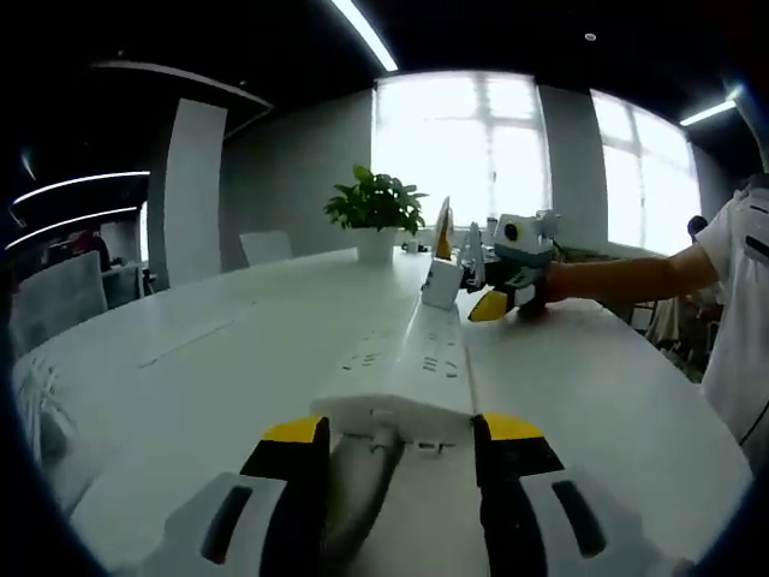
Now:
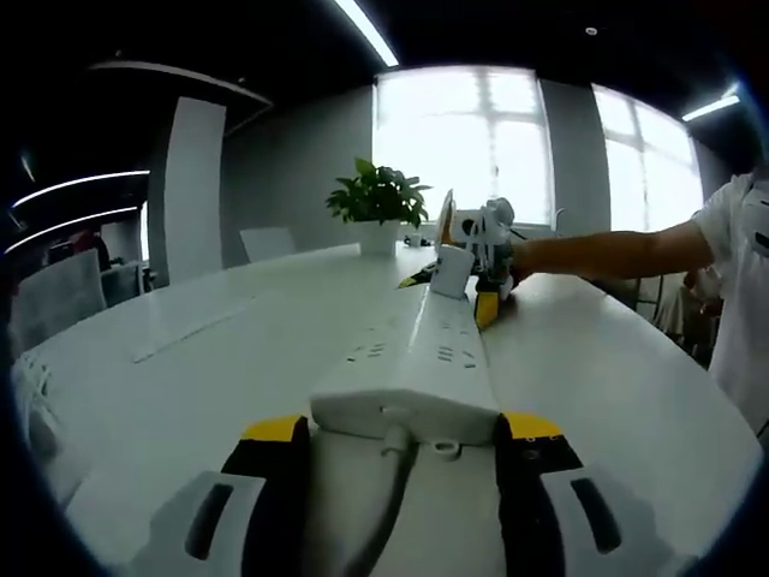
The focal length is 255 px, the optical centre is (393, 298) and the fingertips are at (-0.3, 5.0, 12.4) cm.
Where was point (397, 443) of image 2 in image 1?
[385, 441]
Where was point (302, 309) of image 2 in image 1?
[301, 315]
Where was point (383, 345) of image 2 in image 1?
[376, 355]
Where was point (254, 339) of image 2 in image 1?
[256, 344]
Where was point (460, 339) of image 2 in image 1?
[445, 350]
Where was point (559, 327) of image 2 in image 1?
[547, 339]
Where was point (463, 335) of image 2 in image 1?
[448, 346]
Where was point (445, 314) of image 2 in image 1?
[433, 325]
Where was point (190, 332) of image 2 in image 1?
[195, 337]
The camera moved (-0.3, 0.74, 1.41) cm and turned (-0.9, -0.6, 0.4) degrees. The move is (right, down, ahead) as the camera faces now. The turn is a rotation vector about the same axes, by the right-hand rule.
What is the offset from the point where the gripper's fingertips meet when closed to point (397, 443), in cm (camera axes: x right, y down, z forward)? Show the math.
Same point in image 1: (385, 441)
Lens distortion: too large to triangulate
Depth by eye ≈ 9.4 cm
Right of the camera ≈ 0.2 cm
Down from the camera ≈ 6.0 cm
Offset = (right, down, depth) − fingertips = (0.2, 6.0, 9.4) − (-0.3, 5.0, 12.4) = (0.5, 1.0, -3.0) cm
Between the fingers? maybe
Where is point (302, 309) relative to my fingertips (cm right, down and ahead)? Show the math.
Same point in image 1: (301, 315)
Lens distortion: small
With the camera's turn undone = (301, 315) rotated by (0.9, 0.6, -0.4) degrees = (304, 312)
Parallax in y = 312 − 309 = 3 px, too small to triangulate
Depth by eye ≈ 31.0 cm
Right of the camera ≈ -11.7 cm
Down from the camera ≈ 1.4 cm
Offset = (right, down, depth) − fingertips = (-11.7, 1.4, 31.0) − (-0.3, 5.0, 12.4) = (-11.4, -3.6, 18.6) cm
Between the fingers? no
